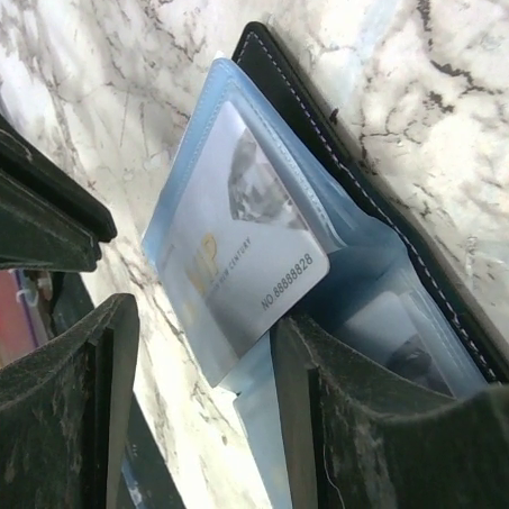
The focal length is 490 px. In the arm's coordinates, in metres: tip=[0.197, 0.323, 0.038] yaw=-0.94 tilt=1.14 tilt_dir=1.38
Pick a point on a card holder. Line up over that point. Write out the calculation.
Card holder: pixel (261, 58)
Going straight down, the gripper lands at: (210, 302)
Gap right in the picture ≈ 0.005 m
Gap up in the picture ≈ 0.073 m
Picture right, in the arm's axes = (cos(yaw), sin(yaw)) = (cos(-0.94), sin(-0.94)) = (0.590, -0.808)
Picture up, in the arm's axes = (-sin(yaw), cos(yaw)) = (0.808, 0.590)
Move = gap right × picture right + gap up × picture up = 0.005 × (0.590, -0.808) + 0.073 × (0.808, 0.590) = (0.062, 0.039) m
Target = tip + move = (0.197, 0.323) + (0.062, 0.039) = (0.259, 0.362) m
Distance to move = √(0.062² + 0.039²) = 0.073 m
Lined up already (within 0.02 m)? 0.073 ≥ 0.02, so no
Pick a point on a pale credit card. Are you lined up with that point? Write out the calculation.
Pale credit card: pixel (242, 256)
Going straight down, the gripper lands at: (210, 302)
Gap right in the picture ≈ 0.017 m
Gap up in the picture ≈ 0.017 m
Picture right, in the arm's axes = (cos(yaw), sin(yaw)) = (cos(-0.94), sin(-0.94)) = (0.590, -0.808)
Picture up, in the arm's axes = (-sin(yaw), cos(yaw)) = (0.808, 0.590)
Move = gap right × picture right + gap up × picture up = 0.017 × (0.590, -0.808) + 0.017 × (0.808, 0.590) = (0.024, -0.004) m
Target = tip + move = (0.197, 0.323) + (0.024, -0.004) = (0.221, 0.319) m
Distance to move = √(0.024² + (-0.004)²) = 0.024 m
Lined up (within 0.02 m)? 0.024 ≥ 0.02, so no
